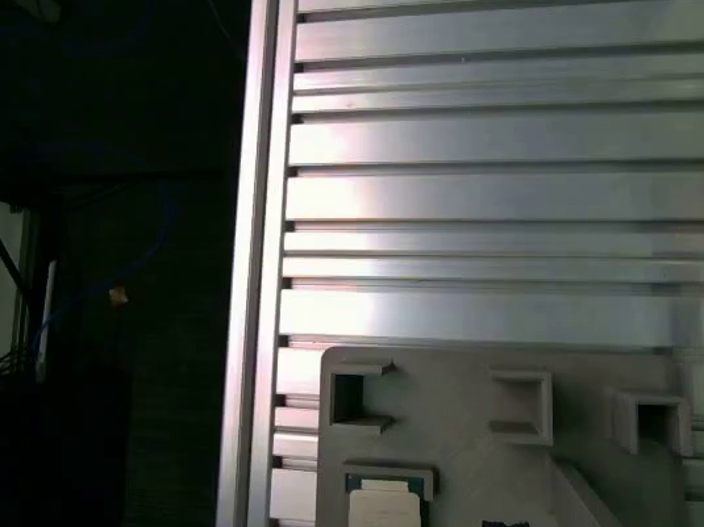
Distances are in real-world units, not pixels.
Between pixel (101, 262) and pixel (328, 183), the distance is 101.7 cm.
From the lens, pixel (101, 262) is about 120.3 cm away.
Comparing pixel (240, 108) with pixel (345, 21), the nearer to the camera is pixel (345, 21).
The distance from the camera to pixel (224, 289) is 115.2 cm.
Looking through the camera, pixel (469, 511) is about 32.2 cm away.
The estimated depth of pixel (154, 350) from the camera is 117.2 cm.
Looking through the camera, pixel (328, 183) is about 35.0 cm away.
Between pixel (240, 108) and pixel (345, 21), the distance is 89.7 cm.
